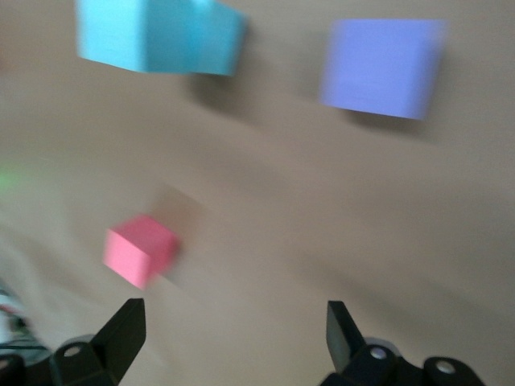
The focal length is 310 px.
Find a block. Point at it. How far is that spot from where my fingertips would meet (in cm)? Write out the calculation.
Where the fingertips would meet: pixel (238, 307), depth ≈ 16.4 cm
Block: pixel (381, 64), depth ≈ 21.0 cm
Ahead = object depth - fingertip depth = 21.0 - 16.4 = 4.6 cm
Right of the fingertips ≈ 9.4 cm
Down from the fingertips ≈ -14.8 cm
Distance = √(ahead² + right² + down²) = √(4.6² + 9.4² + (-14.8)²) = 18.1 cm
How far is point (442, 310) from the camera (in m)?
0.302
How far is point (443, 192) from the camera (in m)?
0.272
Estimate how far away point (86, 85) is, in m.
0.420
